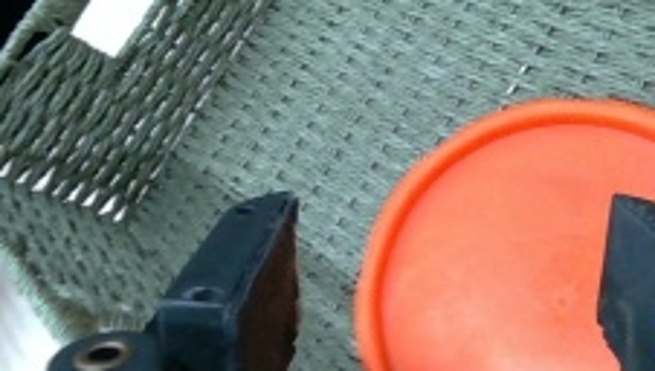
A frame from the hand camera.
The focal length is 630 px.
For this image, determine the depth of the plate at (x=557, y=308). Use cm. A rough figure will do. Reply in plain English. The camera is 22 centimeters from the plate at (x=557, y=308).
Which of these two is further from the camera: the surface at (x=641, y=308), the surface at (x=273, y=178)? Reply in plain English. the surface at (x=273, y=178)
Find the depth of the surface at (x=482, y=328). Use cm. A rough figure will do. Reply in plain English. 23 centimeters from the camera.
